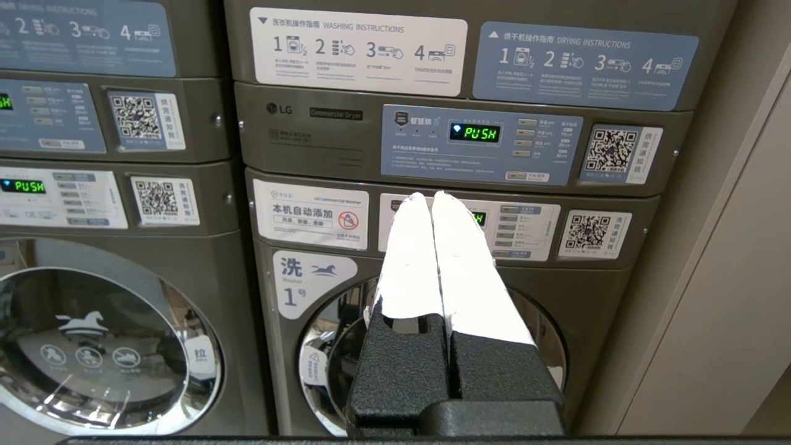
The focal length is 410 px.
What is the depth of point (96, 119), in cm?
60.1
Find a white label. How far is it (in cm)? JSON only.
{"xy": [358, 51], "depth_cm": 52.9}
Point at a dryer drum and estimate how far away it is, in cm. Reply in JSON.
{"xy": [334, 334], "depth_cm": 76.7}
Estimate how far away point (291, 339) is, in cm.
78.6
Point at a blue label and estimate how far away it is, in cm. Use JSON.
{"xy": [561, 65], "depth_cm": 52.6}
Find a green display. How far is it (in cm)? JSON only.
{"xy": [20, 187], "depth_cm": 64.6}
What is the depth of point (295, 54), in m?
0.539
